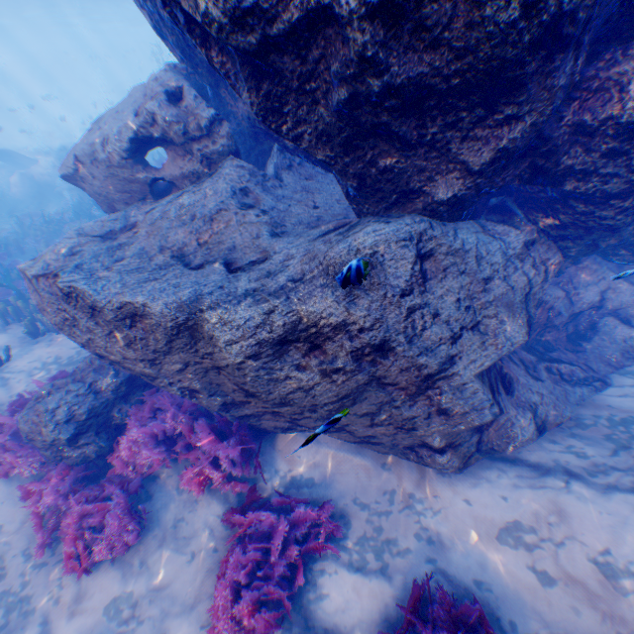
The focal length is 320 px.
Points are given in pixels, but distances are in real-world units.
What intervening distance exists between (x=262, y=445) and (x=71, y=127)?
171 ft

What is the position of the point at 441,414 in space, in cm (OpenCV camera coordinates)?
(179, 140, 456)

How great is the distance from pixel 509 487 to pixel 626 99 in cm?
486

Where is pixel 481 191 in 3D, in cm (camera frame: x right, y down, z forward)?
(209, -159, 402)

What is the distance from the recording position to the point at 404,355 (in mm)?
4086

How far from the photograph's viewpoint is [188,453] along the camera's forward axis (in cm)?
538

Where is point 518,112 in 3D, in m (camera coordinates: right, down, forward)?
(2.01, -2.04, 3.17)

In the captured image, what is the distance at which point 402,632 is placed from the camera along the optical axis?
345 centimetres

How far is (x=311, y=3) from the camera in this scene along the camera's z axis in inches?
96.9

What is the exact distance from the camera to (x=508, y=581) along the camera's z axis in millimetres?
3664

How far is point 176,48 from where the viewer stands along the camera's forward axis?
514 centimetres

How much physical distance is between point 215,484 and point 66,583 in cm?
240

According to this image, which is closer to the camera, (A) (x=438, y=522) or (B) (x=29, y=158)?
(A) (x=438, y=522)

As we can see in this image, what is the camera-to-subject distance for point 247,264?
13.9 feet

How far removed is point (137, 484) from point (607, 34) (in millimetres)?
8405

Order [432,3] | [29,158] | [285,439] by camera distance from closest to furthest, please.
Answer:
1. [432,3]
2. [285,439]
3. [29,158]

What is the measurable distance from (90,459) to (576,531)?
24.1 ft

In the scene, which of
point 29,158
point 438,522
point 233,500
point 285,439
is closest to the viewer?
point 438,522

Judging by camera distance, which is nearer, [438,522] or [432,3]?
[432,3]

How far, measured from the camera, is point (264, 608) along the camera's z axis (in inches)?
155

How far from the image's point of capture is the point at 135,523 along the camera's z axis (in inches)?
189

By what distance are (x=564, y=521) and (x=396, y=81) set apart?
17.2 feet

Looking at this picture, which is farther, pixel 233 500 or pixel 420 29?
pixel 233 500
